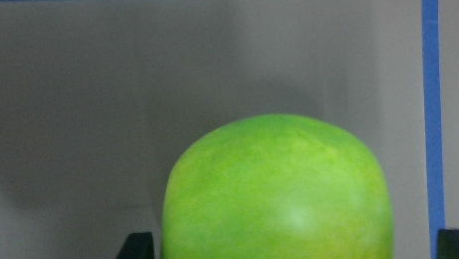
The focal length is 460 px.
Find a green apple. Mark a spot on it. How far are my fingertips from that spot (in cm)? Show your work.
Where the fingertips would meet: pixel (292, 241), depth ≈ 16.0 cm
Green apple: pixel (278, 215), depth ≈ 13.9 cm
Ahead = object depth − fingertip depth = 13.9 − 16.0 = -2.1 cm
Right of the fingertips ≈ -0.6 cm
Down from the fingertips ≈ -1.5 cm
Distance = √(ahead² + right² + down²) = √((-2.1)² + (-0.6)² + (-1.5)²) = 2.6 cm
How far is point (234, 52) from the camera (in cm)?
19.2
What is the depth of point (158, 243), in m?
0.185
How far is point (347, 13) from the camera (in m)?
0.210
